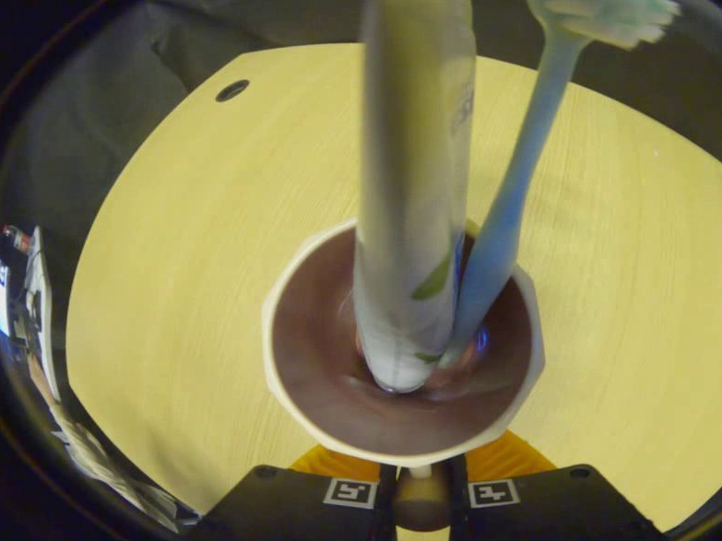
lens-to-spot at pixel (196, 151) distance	29 centimetres.
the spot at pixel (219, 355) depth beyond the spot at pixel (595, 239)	4 centimetres.
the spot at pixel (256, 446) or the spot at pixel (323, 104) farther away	The spot at pixel (323, 104).
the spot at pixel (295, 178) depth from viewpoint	25 centimetres.
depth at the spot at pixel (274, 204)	24 centimetres.
